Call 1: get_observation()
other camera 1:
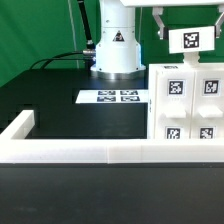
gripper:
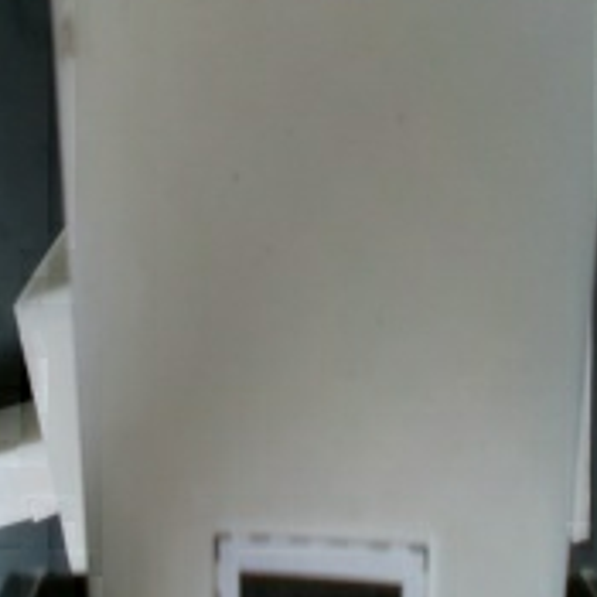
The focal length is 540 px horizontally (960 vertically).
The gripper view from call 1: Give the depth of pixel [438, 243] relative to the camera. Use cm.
6.4 centimeters

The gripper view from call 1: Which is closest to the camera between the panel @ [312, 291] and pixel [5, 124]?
the panel @ [312, 291]

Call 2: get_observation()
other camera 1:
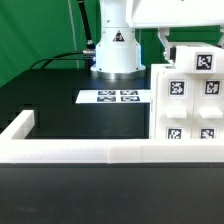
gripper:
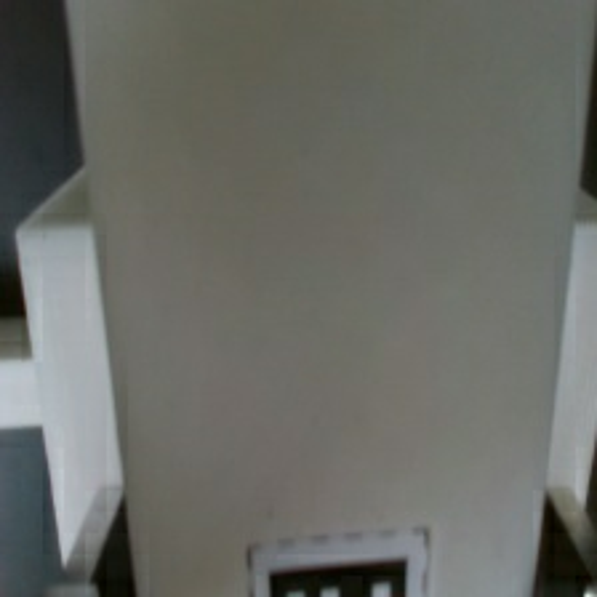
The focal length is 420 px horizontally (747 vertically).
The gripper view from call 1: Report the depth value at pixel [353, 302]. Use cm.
6.5 centimeters

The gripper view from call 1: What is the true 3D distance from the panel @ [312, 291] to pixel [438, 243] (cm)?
1.5 centimeters

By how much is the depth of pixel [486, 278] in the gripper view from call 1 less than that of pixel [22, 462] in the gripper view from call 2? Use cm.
17.4 centimeters

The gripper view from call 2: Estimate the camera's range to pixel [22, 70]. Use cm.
20.2 centimeters

